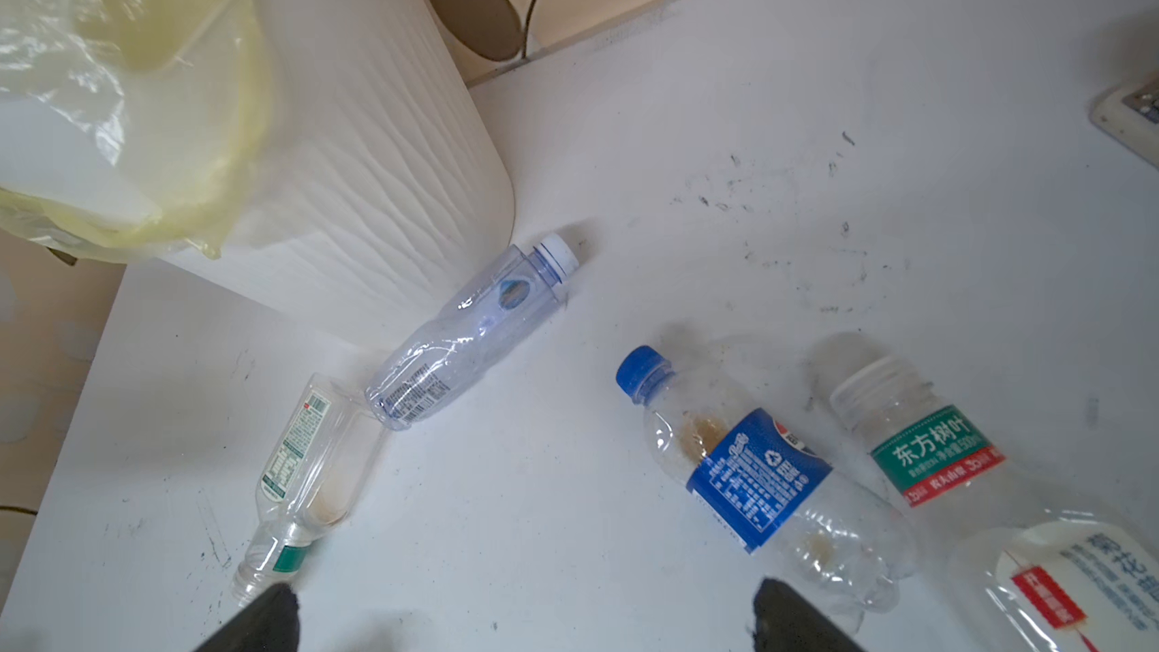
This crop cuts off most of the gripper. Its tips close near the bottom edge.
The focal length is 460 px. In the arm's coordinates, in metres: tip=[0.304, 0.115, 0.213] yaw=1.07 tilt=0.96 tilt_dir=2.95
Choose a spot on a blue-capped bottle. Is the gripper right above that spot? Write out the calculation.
Blue-capped bottle: pixel (754, 473)
Where the gripper would land: (663, 593)
Offset right in the image ≈ 0.056 m
Offset up in the image ≈ 0.050 m
Image right, in the arm's axes = (cos(yaw), sin(yaw)) = (cos(1.07), sin(1.07)) = (0.480, 0.877)
Image up, in the arm's axes = (-sin(yaw), cos(yaw)) = (-0.877, 0.480)
Move = offset right × image right + offset up × image up = 0.056 × (0.480, 0.877) + 0.050 × (-0.877, 0.480) = (-0.017, 0.073) m
Target = tip + move = (0.304, 0.115) + (-0.017, 0.073) = (0.287, 0.188) m
Distance to move = √((-0.017)² + 0.073²) = 0.075 m
Lined up (within 0.02 m)? 0.075 ≥ 0.02, so no
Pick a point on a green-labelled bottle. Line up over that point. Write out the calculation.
Green-labelled bottle: pixel (919, 447)
Where the gripper would land: (663, 593)
Offset right in the image ≈ 0.124 m
Offset up in the image ≈ 0.058 m
Image right, in the arm's axes = (cos(yaw), sin(yaw)) = (cos(1.07), sin(1.07)) = (0.480, 0.877)
Image up, in the arm's axes = (-sin(yaw), cos(yaw)) = (-0.877, 0.480)
Move = offset right × image right + offset up × image up = 0.124 × (0.480, 0.877) + 0.058 × (-0.877, 0.480) = (0.009, 0.137) m
Target = tip + move = (0.304, 0.115) + (0.009, 0.137) = (0.313, 0.252) m
Distance to move = √(0.009² + 0.137²) = 0.137 m
Lined up before moving (within 0.02 m)? 0.137 ≥ 0.02, so no
